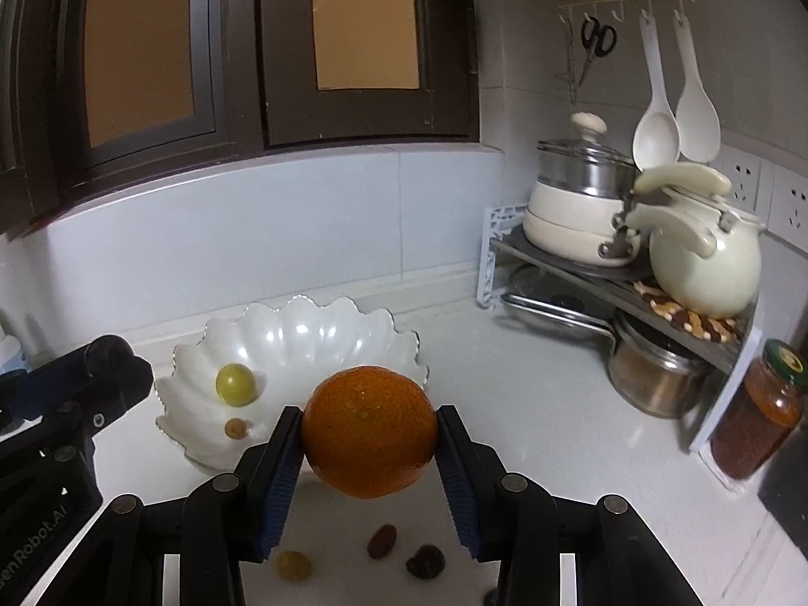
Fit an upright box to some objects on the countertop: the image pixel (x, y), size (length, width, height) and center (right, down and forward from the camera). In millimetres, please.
1. dark dried fruit: [428, 562]; [25, 21, 21]; [22, 194, 213] mm

